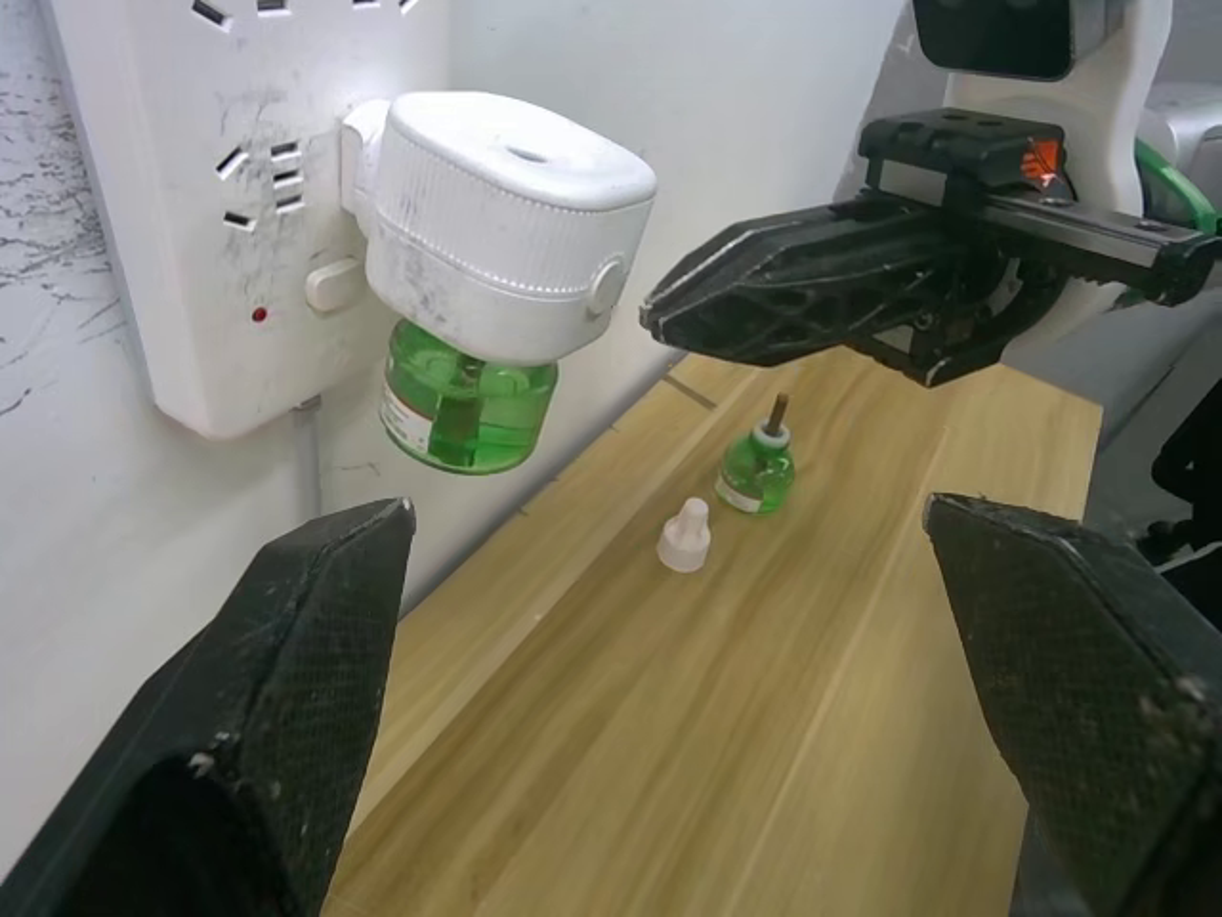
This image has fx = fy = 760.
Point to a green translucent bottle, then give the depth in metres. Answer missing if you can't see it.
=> x=470, y=405, 0.178 m
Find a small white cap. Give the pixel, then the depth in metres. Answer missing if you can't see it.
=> x=684, y=539, 0.406 m
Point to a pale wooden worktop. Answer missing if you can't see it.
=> x=762, y=726
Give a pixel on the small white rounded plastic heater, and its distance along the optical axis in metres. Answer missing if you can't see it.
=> x=501, y=224, 0.144 m
